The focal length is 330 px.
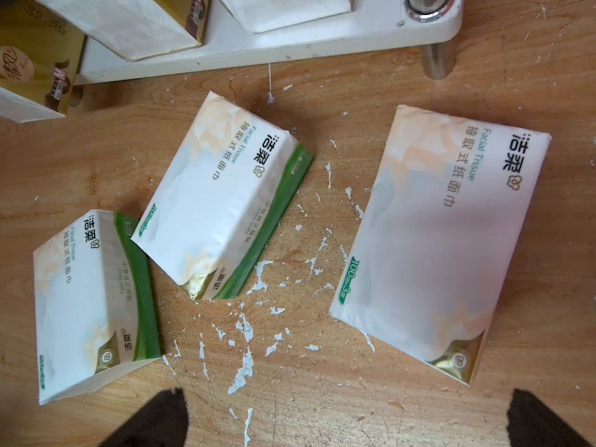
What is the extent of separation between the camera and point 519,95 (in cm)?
21.4

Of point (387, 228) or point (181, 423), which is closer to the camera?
point (181, 423)

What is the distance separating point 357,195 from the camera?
10.36 inches

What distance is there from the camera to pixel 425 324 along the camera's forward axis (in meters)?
0.167

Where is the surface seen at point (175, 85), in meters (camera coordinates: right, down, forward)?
(-0.134, -0.146, 0.401)

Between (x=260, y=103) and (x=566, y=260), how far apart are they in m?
0.286

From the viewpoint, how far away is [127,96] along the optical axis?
0.439 m

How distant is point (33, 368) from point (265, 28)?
0.427 meters

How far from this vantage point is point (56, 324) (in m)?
0.321

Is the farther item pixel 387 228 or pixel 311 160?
pixel 311 160

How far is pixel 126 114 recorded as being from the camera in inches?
17.07

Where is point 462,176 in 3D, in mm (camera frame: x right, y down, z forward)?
(93, -25, 172)

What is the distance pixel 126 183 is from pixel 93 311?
151 mm

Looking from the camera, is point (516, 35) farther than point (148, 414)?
Yes

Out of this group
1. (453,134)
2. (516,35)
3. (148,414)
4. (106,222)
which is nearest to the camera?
(148,414)

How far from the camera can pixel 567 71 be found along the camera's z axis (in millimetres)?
201

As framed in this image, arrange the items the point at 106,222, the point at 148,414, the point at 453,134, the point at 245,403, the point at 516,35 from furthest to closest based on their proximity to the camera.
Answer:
the point at 106,222, the point at 245,403, the point at 516,35, the point at 453,134, the point at 148,414

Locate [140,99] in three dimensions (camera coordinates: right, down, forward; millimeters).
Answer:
(-181, -137, 426)

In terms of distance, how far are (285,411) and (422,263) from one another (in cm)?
16.4

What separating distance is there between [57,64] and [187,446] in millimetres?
345

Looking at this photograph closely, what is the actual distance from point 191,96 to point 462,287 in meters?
0.339

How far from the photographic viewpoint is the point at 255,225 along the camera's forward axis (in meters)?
0.270

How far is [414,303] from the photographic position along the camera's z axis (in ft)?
0.563
